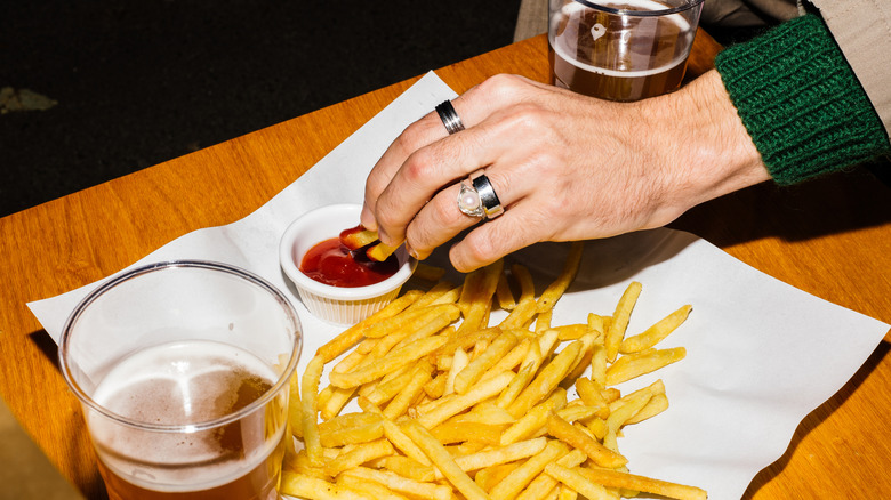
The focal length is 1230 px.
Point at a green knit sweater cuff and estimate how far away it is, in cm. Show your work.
Pixel: (802, 101)
Edges: (752, 41), (852, 164)
Span in pixels = √((852 − 752)² + (164 − 41)²) = 159 px
Physical span ≈ 7.6 cm
Depth = focal length × physical span ÷ span in pixels = 1230 × 7.6 ÷ 159 = 58.8 cm
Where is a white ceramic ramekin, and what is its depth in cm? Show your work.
Pixel: (327, 293)
Edges: (291, 223), (376, 311)
Span in pixels = √((376 − 291)² + (311 − 223)²) = 122 px
Physical span ≈ 6.4 cm
Depth = focal length × physical span ÷ span in pixels = 1230 × 6.4 ÷ 122 = 64.5 cm
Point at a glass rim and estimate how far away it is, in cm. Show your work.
Pixel: (182, 265)
Edges: (58, 354), (300, 336)
Span in pixels = √((300 − 58)² + (354 − 336)²) = 243 px
Physical span ≈ 9.4 cm
Depth = focal length × physical span ÷ span in pixels = 1230 × 9.4 ÷ 243 = 47.6 cm
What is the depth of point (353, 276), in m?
0.65
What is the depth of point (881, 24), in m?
0.57
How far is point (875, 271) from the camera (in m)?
0.66
